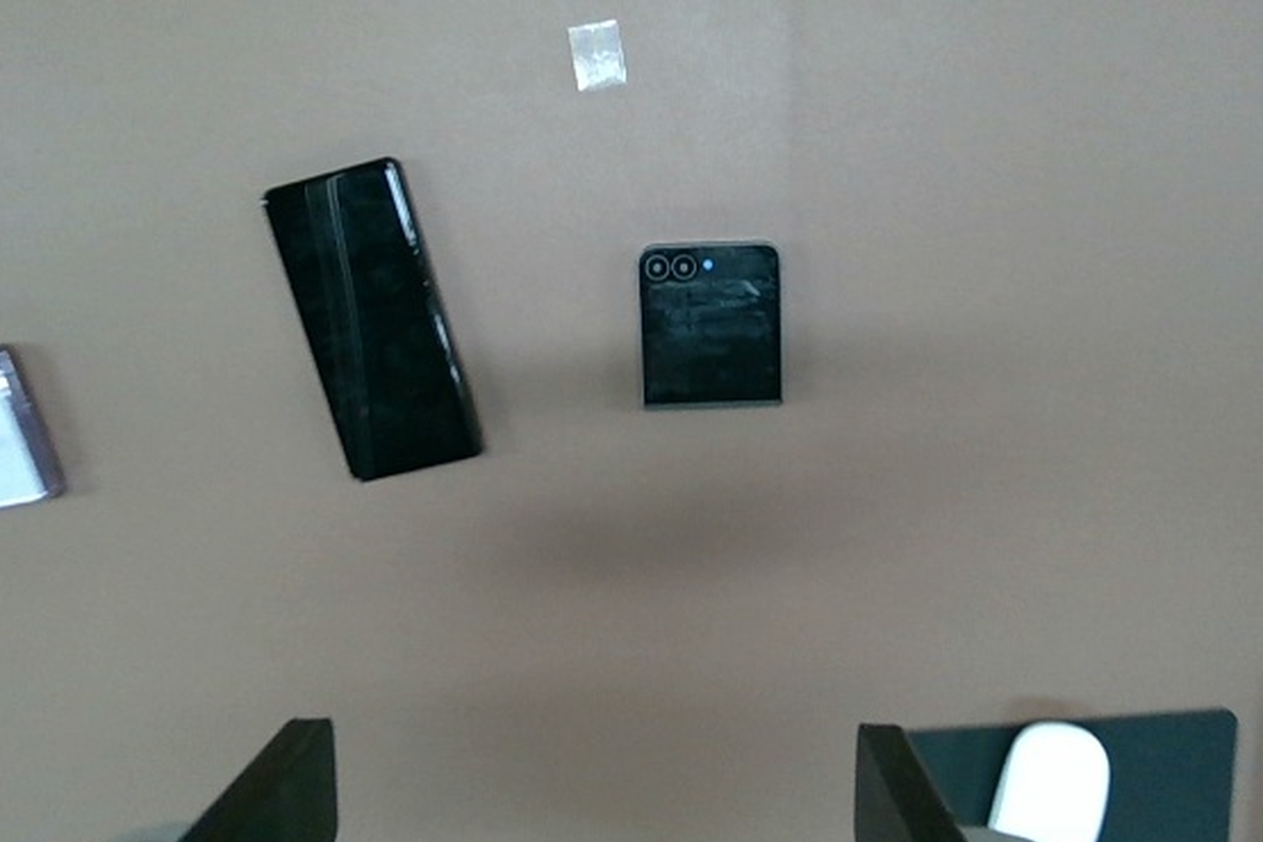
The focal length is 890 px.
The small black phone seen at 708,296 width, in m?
0.069 m.
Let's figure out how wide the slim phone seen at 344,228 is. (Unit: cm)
7.3 cm.
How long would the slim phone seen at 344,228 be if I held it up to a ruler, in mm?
155 mm.
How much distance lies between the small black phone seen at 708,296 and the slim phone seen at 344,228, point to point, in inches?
7.3 in.
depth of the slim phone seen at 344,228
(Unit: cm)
43.9 cm.
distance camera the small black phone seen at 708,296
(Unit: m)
0.445 m.
